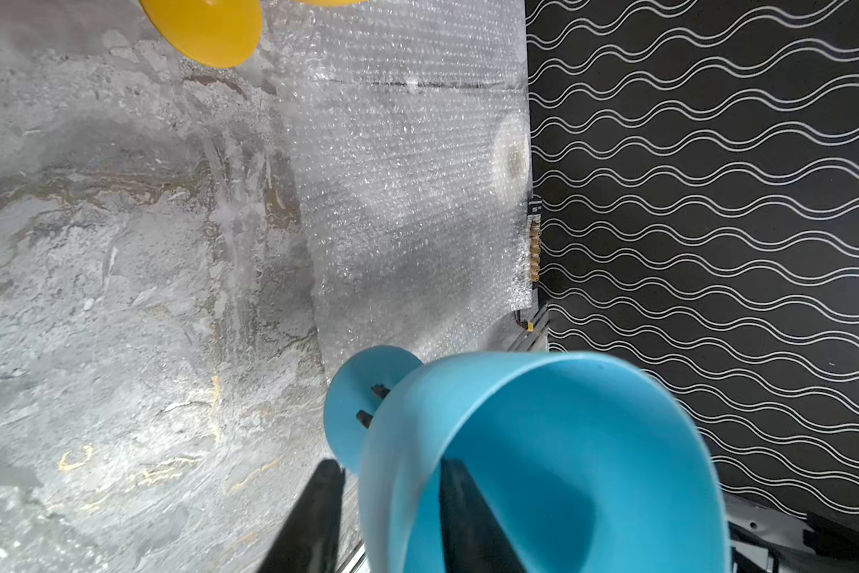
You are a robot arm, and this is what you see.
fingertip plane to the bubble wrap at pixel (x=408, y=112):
330 mm.
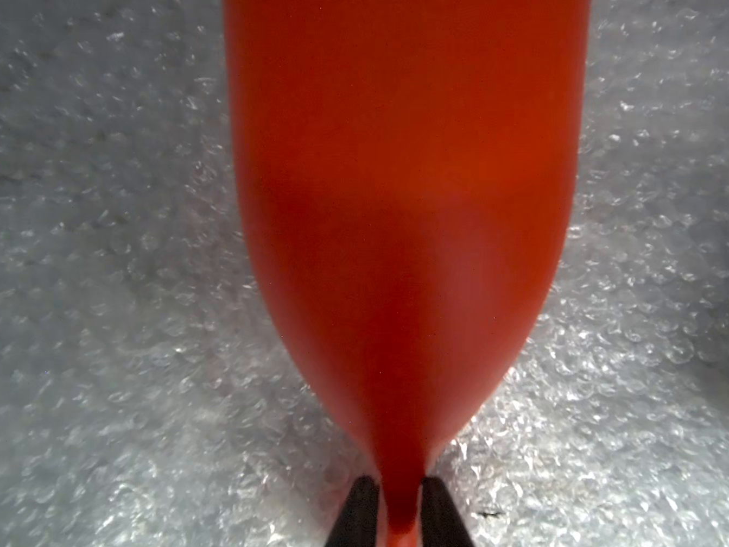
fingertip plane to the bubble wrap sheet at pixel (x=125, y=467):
32 mm.
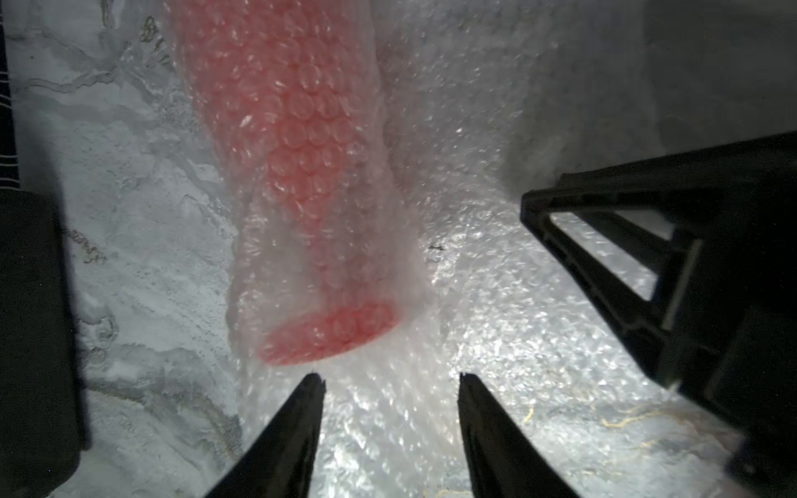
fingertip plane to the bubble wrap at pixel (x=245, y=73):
70 mm.
